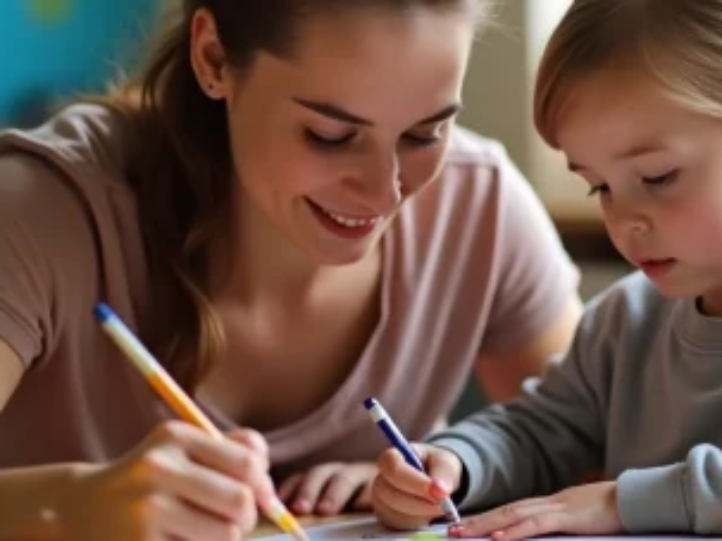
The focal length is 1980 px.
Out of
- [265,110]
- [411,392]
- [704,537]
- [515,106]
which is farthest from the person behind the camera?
[515,106]

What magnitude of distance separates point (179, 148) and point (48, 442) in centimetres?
27

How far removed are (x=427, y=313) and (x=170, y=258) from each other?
11.1 inches

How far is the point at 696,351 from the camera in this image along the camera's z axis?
5.00 ft

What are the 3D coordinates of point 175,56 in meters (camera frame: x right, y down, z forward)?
(-0.16, -0.18, 1.69)

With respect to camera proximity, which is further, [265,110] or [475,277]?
[475,277]

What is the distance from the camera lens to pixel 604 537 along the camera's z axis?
131 centimetres

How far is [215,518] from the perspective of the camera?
117 cm

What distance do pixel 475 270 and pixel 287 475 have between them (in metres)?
0.28

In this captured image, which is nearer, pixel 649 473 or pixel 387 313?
pixel 649 473

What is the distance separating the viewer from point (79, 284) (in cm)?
161

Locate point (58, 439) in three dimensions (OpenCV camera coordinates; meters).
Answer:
(-0.26, 0.14, 1.69)

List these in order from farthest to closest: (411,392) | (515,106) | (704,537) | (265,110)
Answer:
(515,106)
(411,392)
(265,110)
(704,537)

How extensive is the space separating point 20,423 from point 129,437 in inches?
3.7

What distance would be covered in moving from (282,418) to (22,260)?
31 cm

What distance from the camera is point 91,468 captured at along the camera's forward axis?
122 cm

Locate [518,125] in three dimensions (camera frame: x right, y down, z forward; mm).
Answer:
(279, -258, 3496)

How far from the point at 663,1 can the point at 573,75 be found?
0.09 meters

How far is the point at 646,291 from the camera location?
1.63m

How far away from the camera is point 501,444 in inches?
61.0

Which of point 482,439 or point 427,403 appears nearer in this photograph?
point 482,439

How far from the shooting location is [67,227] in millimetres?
1601

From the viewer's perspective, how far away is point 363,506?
1532 millimetres
